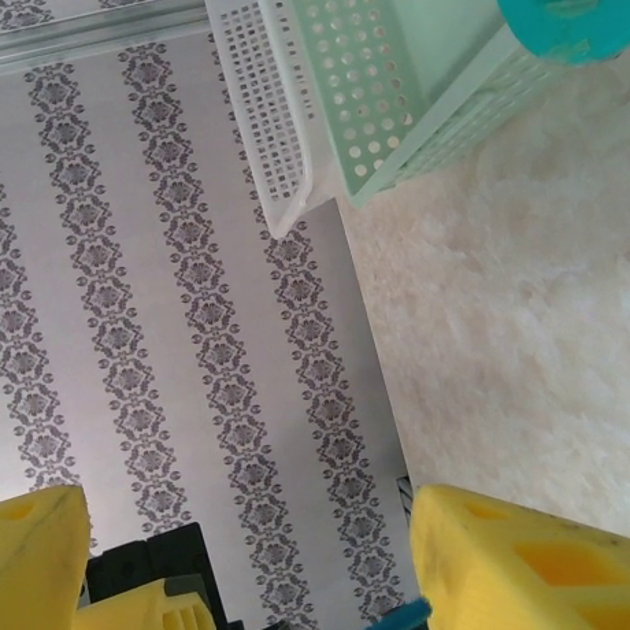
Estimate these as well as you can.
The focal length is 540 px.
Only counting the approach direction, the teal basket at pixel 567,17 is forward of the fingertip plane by 3.3 in.
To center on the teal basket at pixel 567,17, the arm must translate right.
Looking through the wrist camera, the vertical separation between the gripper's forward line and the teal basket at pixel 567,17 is 3.1 in up.
